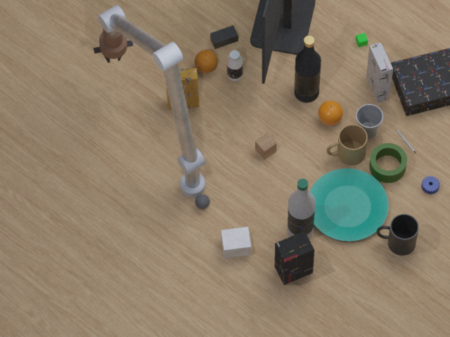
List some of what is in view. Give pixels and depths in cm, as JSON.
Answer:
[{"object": "ball", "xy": [202, 201], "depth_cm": 548.3}, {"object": "block", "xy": [266, 146], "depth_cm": 554.7}]

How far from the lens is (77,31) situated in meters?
5.802

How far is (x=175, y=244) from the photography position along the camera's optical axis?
215.16 inches

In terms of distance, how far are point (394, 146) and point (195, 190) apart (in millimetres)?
601

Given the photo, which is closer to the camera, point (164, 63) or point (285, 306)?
point (164, 63)

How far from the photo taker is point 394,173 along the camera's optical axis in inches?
216.84

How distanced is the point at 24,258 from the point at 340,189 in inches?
37.13

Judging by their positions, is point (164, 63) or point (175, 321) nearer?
point (164, 63)

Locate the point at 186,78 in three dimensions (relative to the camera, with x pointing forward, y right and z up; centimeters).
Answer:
(552.2, -11.2, 26.3)

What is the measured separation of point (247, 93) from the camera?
5694 millimetres

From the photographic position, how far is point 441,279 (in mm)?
5402

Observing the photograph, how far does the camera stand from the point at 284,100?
18.637 feet

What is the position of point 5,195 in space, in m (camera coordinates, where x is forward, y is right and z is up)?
(5.546, -0.644, -0.080)

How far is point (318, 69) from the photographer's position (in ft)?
18.144

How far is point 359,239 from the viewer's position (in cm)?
544.7

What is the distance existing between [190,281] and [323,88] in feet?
2.456

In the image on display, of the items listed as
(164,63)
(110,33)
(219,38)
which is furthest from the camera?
(219,38)

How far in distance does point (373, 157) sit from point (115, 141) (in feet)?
2.525
